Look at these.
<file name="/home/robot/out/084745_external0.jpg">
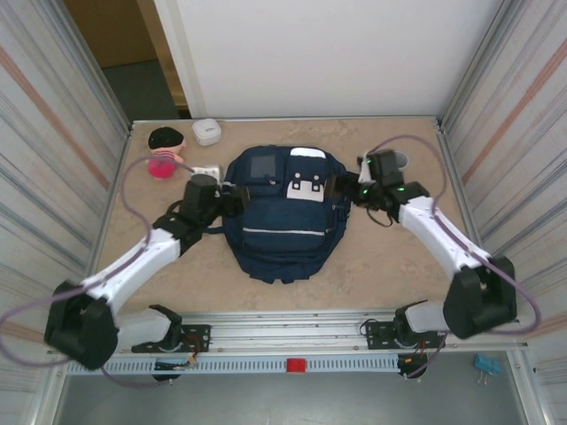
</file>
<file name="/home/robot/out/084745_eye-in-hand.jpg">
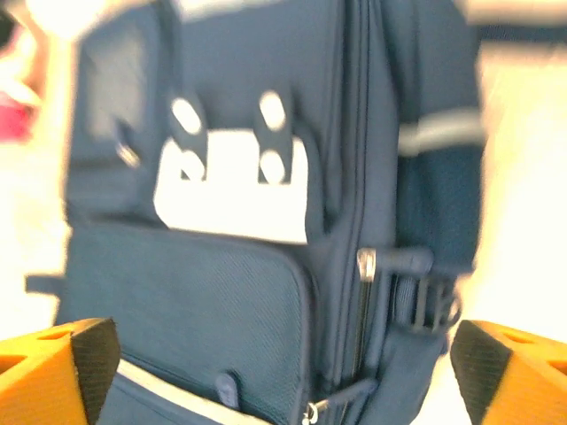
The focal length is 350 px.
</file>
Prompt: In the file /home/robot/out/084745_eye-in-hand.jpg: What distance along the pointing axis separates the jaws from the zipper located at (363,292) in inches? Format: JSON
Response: {"answer_in": 3.4}

